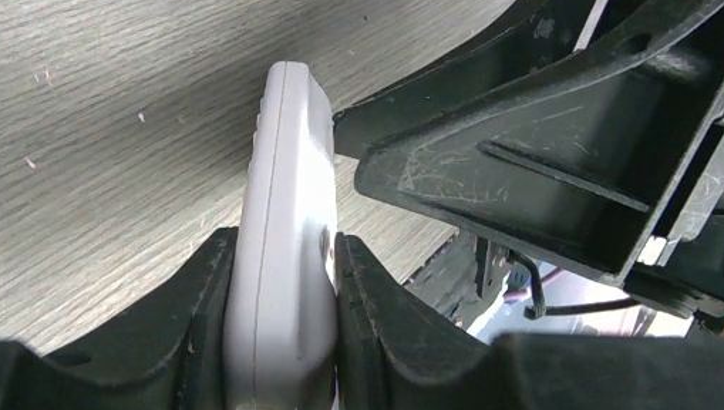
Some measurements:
> Which is closer to where the photo was taken from, point (490, 63) or point (481, 390)?
Options: point (490, 63) | point (481, 390)
point (481, 390)
> For this image, determine the depth of point (464, 249).
Options: 0.42 m | 1.07 m | 0.67 m | 0.26 m
0.42 m
> between point (77, 175) and point (319, 352) which is further from camera
Options: point (319, 352) | point (77, 175)
point (77, 175)
> Point (464, 249) and point (319, 352): distance?
Options: 0.32 m | 0.21 m
0.32 m
> What's the distance to point (541, 268) from the camera position?
Options: 1.18 m | 0.54 m | 5.68 m | 2.59 m
0.54 m
> So how far away from us is point (211, 22) in this picture?
Options: 0.18 m | 0.36 m | 0.09 m | 0.05 m
0.18 m
